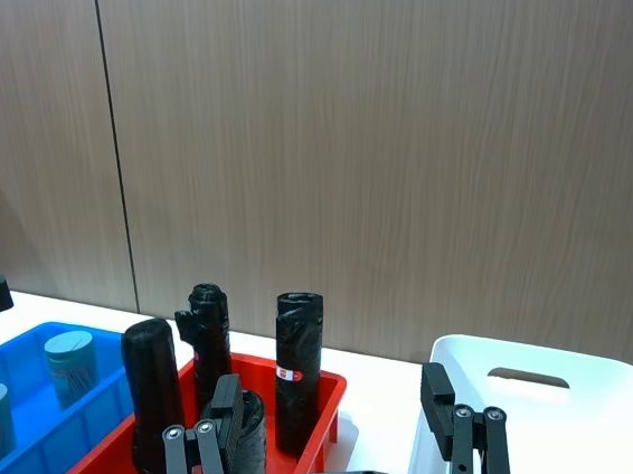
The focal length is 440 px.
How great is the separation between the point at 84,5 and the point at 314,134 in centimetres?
36.9

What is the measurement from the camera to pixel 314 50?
53.4cm

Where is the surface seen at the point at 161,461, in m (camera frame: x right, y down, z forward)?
(-0.135, 0.196, 0.379)

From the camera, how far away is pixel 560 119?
1.548 ft

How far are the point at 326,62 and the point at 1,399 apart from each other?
0.487m

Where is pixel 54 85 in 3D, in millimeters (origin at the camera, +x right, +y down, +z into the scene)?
(-390, -226, 658)

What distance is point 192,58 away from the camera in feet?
1.921

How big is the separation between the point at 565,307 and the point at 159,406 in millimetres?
466

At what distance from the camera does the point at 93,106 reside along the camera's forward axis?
0.649 metres

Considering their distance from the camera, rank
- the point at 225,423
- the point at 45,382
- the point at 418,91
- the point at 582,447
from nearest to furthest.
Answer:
the point at 225,423 → the point at 582,447 → the point at 418,91 → the point at 45,382

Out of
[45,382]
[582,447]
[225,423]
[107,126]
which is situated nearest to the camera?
[225,423]

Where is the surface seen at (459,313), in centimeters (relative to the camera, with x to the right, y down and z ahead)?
(18.6, 10.0, 57.1)

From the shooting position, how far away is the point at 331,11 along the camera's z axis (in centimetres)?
51.6

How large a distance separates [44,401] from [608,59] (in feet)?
2.403

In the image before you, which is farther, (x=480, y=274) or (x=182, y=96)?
(x=182, y=96)

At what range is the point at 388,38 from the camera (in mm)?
505

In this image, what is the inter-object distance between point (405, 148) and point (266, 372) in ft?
1.009

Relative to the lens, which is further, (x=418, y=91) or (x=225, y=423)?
(x=418, y=91)

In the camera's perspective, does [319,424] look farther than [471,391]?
No

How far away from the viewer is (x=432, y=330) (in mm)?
590

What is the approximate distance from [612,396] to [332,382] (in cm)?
26.9

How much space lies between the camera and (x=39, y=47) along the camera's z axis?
645 millimetres

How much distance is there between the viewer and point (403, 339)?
607mm
